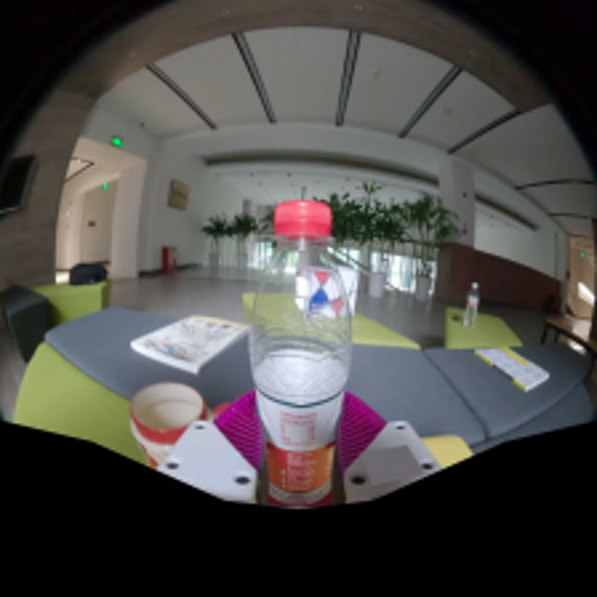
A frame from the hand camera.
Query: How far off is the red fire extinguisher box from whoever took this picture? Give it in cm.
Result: 465.4
